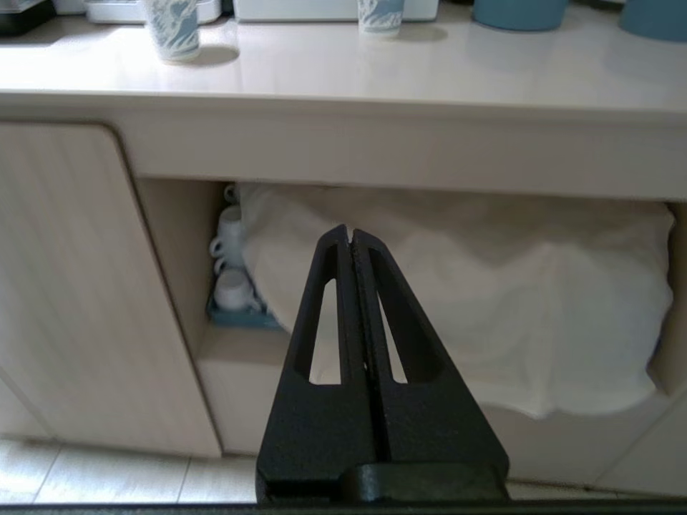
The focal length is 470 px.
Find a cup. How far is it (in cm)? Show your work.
Pixel: (167, 36)
Edge pixels: (149, 31), (197, 28)
Size in pixels = √((197 − 149)² + (31 − 28)²) = 48 px
True size ≈ 5.5 cm
Distance = focal length × true size / size in pixels = 470 × 5.5 / 48 = 53.9 cm
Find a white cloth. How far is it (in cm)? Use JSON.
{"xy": [533, 270], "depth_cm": 73.7}
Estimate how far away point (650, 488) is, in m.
0.961
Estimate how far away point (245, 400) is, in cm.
90.6
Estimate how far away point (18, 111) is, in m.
0.527
